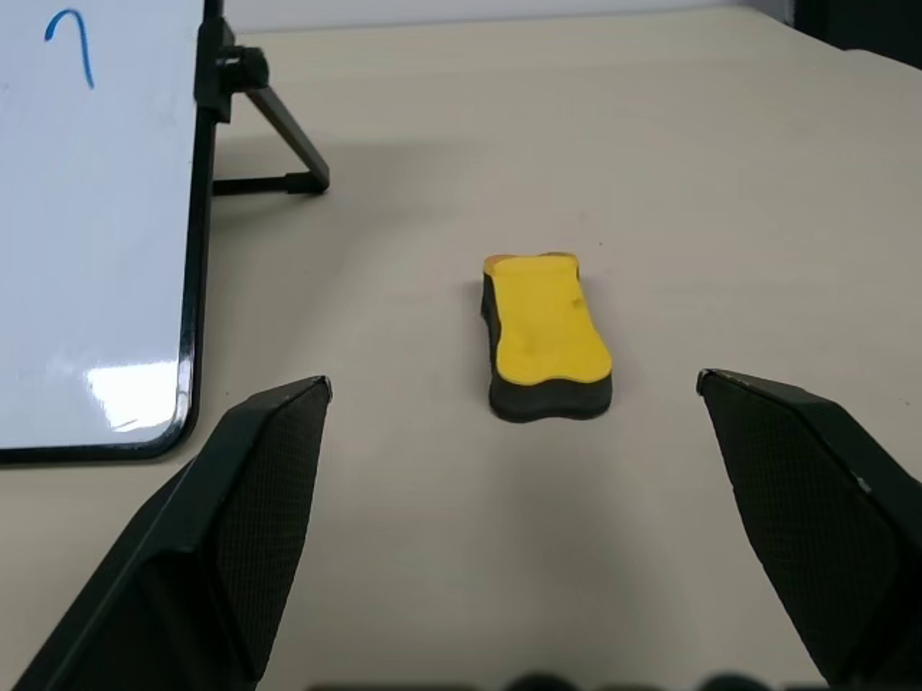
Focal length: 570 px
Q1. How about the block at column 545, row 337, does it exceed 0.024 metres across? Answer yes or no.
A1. Yes.

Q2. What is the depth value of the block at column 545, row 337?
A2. 0.181 metres.

